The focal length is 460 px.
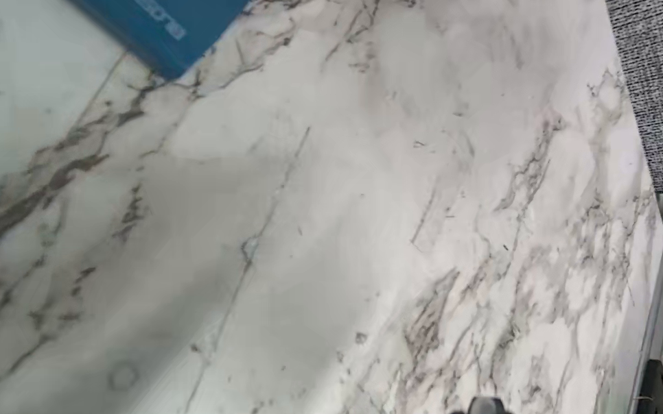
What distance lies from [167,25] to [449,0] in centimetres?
13.3

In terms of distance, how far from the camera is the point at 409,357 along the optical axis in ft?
0.57

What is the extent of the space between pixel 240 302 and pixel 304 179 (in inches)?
1.47

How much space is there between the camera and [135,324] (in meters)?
0.12

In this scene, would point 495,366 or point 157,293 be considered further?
point 495,366

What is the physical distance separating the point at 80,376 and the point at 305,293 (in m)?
0.05

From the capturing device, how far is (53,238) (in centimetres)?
11.6

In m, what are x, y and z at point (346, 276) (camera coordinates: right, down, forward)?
(0.007, 0.021, 0.158)

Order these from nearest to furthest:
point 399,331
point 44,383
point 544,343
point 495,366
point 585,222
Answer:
point 44,383 < point 399,331 < point 495,366 < point 544,343 < point 585,222

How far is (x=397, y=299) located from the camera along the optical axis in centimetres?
17.1

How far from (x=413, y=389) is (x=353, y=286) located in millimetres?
46

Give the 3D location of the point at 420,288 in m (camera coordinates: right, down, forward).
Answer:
(0.035, 0.030, 0.179)

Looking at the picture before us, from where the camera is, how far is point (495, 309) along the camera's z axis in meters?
0.21

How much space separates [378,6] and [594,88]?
224mm

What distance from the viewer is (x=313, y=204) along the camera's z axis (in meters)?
0.15

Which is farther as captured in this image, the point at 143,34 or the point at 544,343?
the point at 544,343

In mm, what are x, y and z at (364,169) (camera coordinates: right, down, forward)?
(13, -12, 166)

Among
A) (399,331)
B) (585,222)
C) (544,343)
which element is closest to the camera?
(399,331)

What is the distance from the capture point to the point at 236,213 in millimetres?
138

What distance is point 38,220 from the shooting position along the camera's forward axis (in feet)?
0.38

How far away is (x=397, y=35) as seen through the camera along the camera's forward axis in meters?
0.18

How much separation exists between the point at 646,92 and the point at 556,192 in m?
0.27

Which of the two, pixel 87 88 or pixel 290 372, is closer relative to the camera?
pixel 87 88
